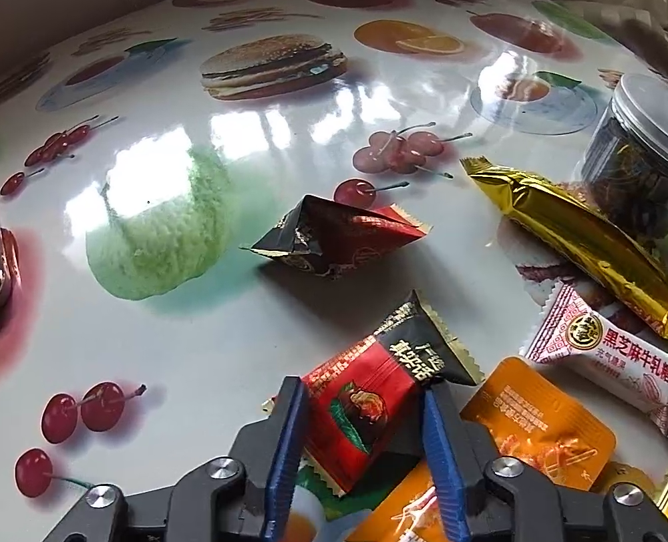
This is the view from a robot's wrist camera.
distance camera to the table located at (x=176, y=119) (mm) = 207
distance camera to pixel (x=577, y=57) (mm) = 275
distance camera to pixel (x=232, y=419) (mm) = 123
distance camera to pixel (x=85, y=410) (mm) = 122
distance camera to pixel (x=584, y=383) (mm) = 126
distance camera to pixel (x=331, y=172) (mm) = 181
pixel (x=489, y=219) depth estimate (mm) = 168
pixel (x=383, y=79) z-depth (mm) = 227
